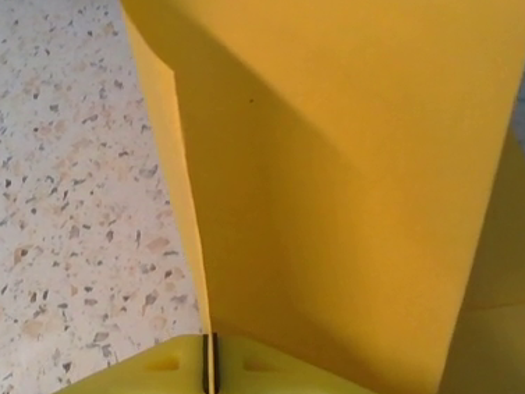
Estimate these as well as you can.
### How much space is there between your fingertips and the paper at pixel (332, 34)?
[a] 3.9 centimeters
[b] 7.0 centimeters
b

